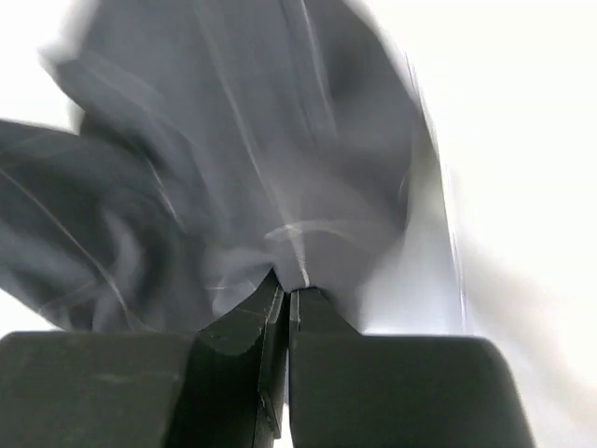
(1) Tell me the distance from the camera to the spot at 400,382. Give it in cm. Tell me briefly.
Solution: Somewhere near 3.1 cm.
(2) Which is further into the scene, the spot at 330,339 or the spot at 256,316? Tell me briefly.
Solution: The spot at 256,316, I'd say.
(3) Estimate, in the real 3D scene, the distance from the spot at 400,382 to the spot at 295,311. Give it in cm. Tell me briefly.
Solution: Roughly 6.2 cm.
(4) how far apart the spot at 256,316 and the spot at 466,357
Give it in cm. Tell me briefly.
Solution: Somewhere around 6.2 cm.
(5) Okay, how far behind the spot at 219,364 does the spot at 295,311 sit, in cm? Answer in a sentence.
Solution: It's 4.9 cm deeper.
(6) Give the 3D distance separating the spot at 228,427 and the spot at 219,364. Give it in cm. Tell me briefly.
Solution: approx 1.2 cm
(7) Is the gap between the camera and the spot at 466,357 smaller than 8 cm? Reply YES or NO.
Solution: YES
